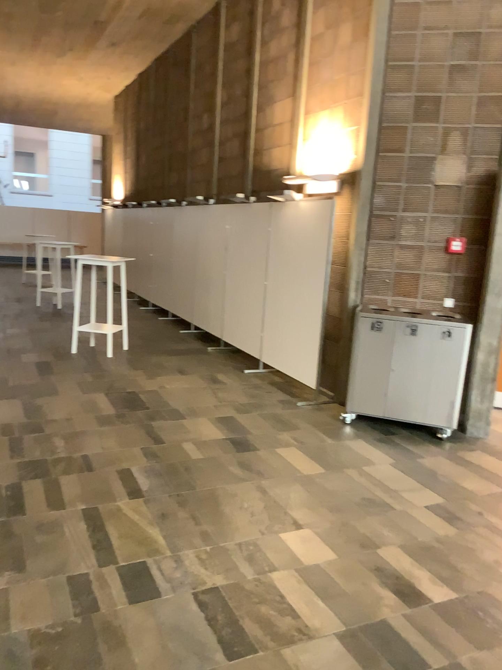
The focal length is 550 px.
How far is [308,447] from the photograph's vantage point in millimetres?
4230

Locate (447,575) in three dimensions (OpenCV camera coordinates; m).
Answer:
(0.96, 1.21, 2.71)

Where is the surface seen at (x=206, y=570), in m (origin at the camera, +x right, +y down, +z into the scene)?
(-0.21, 1.15, 2.62)

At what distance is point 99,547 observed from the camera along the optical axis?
108 inches

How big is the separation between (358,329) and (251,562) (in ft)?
8.07

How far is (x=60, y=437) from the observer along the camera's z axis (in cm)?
408

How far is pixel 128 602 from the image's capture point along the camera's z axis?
2367 mm

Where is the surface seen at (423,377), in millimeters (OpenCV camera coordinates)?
(1435, 407, 4586)

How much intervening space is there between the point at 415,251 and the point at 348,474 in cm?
221

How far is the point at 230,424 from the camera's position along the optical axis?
459 centimetres

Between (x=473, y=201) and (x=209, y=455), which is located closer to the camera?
(x=209, y=455)

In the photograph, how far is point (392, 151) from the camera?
4957 millimetres

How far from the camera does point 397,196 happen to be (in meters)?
4.98

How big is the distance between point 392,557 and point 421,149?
11.5 ft

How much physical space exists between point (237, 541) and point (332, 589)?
560mm

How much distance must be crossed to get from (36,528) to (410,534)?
6.60ft

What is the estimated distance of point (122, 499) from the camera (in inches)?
127

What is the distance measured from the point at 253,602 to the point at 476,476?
215 cm

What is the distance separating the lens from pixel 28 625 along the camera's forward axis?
7.20 ft
